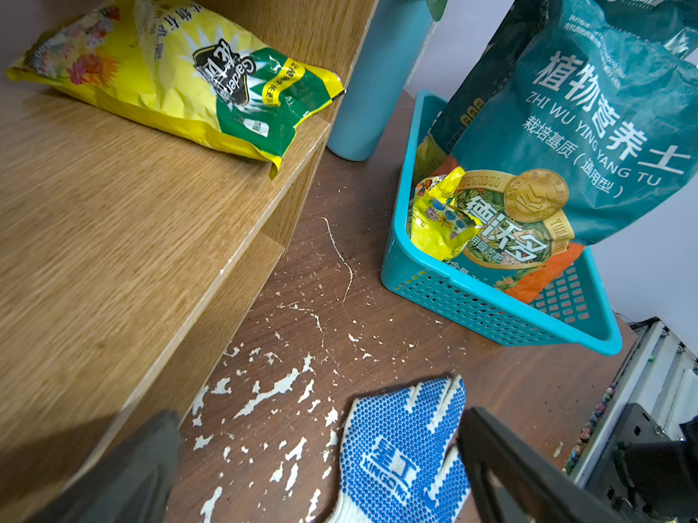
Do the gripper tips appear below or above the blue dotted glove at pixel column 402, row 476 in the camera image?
above
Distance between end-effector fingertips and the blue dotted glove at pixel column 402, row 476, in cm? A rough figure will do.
23
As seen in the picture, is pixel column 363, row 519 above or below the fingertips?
below
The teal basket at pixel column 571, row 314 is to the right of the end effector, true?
yes
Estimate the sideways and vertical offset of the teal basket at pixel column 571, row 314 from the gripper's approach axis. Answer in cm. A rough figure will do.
right 30, then down 13
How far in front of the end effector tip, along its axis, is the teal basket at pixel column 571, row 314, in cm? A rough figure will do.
22
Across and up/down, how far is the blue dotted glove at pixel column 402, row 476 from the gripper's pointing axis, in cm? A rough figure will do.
right 8, then down 19
